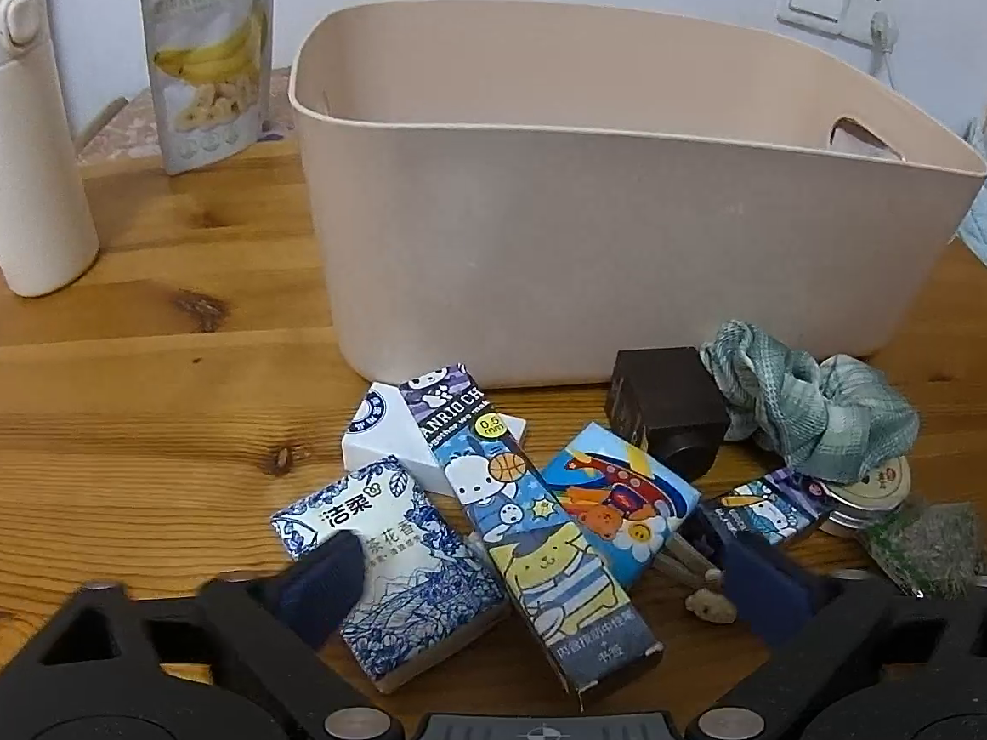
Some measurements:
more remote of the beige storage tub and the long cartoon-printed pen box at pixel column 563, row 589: The beige storage tub
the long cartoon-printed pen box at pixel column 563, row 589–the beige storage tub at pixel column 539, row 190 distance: 110 mm
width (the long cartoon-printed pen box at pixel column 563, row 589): 23 mm
